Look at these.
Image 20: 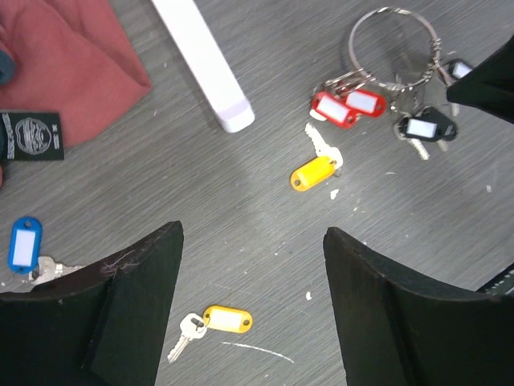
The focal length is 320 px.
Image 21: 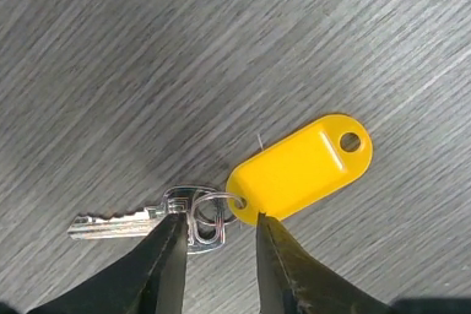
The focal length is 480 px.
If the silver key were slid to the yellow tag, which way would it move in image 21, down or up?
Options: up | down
up
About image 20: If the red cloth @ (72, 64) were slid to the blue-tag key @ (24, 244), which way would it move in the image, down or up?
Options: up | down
down
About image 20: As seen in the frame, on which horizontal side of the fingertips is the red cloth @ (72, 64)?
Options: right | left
left
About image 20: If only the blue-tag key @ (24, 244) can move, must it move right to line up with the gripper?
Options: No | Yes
Yes
